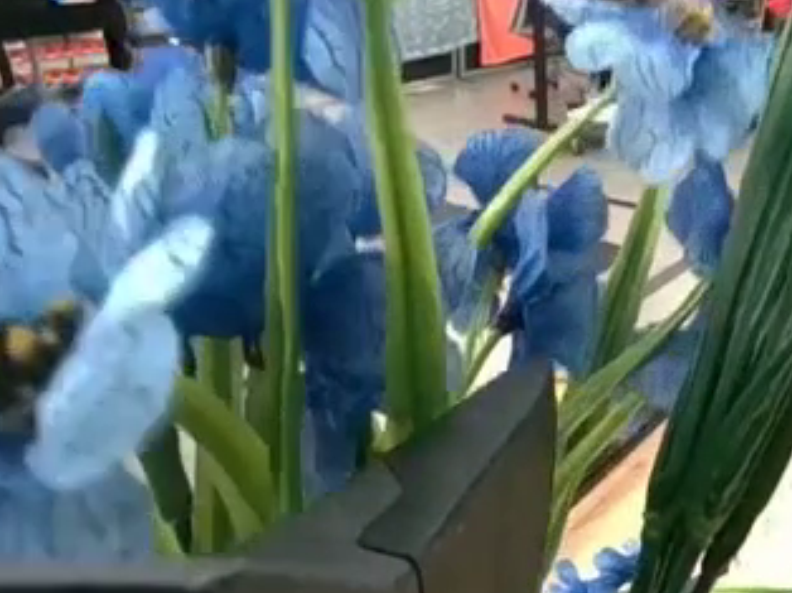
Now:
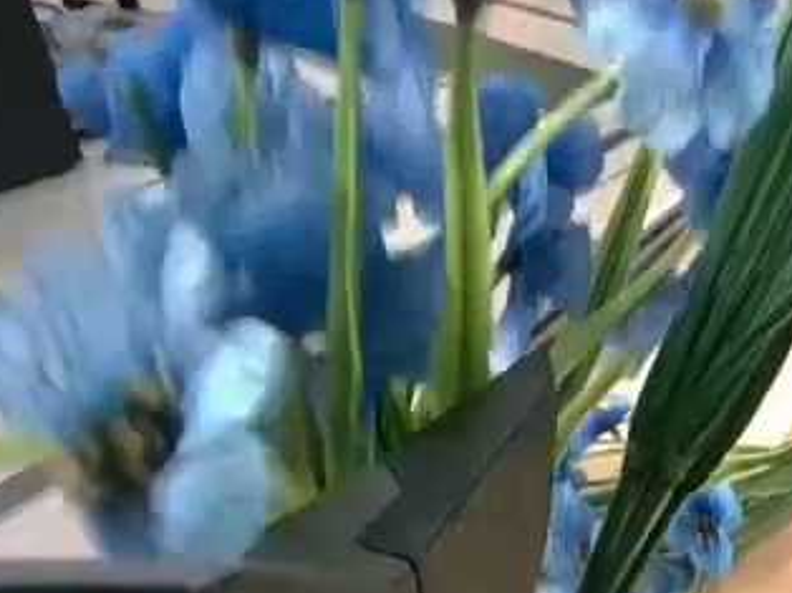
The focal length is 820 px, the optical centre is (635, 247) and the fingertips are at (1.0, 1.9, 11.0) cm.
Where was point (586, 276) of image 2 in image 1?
[589, 333]
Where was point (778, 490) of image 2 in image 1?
out of view
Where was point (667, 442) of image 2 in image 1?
[691, 502]
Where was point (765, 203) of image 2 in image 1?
[775, 230]
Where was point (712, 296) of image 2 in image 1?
[727, 334]
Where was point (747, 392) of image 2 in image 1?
[774, 439]
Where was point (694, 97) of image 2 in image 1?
[686, 109]
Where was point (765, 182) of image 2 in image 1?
[773, 209]
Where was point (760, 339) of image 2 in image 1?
[784, 367]
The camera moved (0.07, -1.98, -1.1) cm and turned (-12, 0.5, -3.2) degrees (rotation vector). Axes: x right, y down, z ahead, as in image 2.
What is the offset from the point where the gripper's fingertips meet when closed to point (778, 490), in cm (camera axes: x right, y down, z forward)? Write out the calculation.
Match in image 1: out of view, so can't triangulate
Depth ≈ 35.7 cm
Right of the camera = (x − centre x) × depth / focal length = (778 − 635) × 35.7 / 820 = 6.2 cm
Down from the camera = (y − centre y) × depth / focal length = (490 − 247) × 35.7 / 820 = 10.6 cm
From the fingertips = (right, down, depth) − fingertips = (6.2, 10.6, 35.7) − (1.0, 1.9, 11.0) = (5.2, 8.7, 24.7) cm
Is that point where the fingertips would close? no
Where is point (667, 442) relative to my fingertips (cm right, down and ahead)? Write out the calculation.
Match in image 1: (691, 502)
Lens distortion: small
With the camera's turn undone = (691, 502) rotated by (12, -0.5, 3.2) degrees = (673, 325)
Shift in y = 325 − 442 = -117 px
Pixels from centre = 325 − 247 = 78 px
Depth = (focal length × move down − pixels from centre × move ahead) / shift = (820 × (-1.98) − 78 × (-1.1)) / (-117) = (-1623.6 − (-85.8)) / (-117) = -1537.8 / (-117) = 13.1 cm
Right of the camera = (x − centre x) × depth / focal length = (667 − 635) × 13.1 / 820 = 0.5 cm
Down from the camera = (y − centre y) × depth / focal length = (442 − 247) × 13.1 / 820 = 3.1 cm
From the fingertips = (right, down, depth) − fingertips = (0.5, 3.1, 13.1) − (1.0, 1.9, 11.0) = (-0.5, 1.2, 2.1) cm
Is that point where the fingertips would close? no
